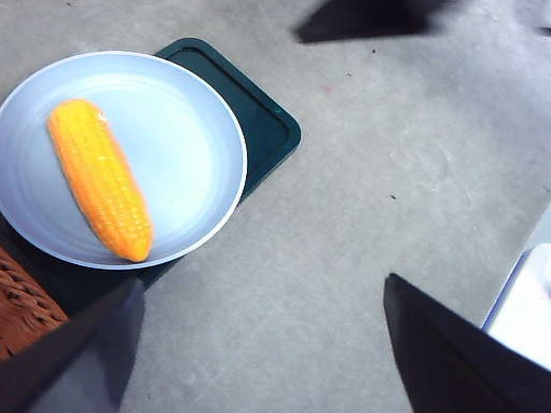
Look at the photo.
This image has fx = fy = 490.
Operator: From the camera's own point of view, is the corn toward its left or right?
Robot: left
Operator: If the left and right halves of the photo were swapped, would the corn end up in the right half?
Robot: yes
